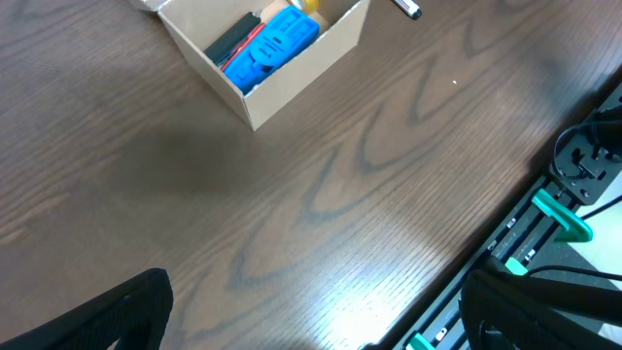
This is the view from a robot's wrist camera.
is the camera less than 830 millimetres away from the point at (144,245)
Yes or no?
Yes
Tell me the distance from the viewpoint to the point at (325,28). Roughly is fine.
445 millimetres
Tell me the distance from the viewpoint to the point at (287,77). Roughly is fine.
343 millimetres
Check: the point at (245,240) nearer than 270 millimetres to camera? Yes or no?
No
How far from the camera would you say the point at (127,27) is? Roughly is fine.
430 millimetres
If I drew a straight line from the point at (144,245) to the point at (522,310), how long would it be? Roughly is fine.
391 millimetres
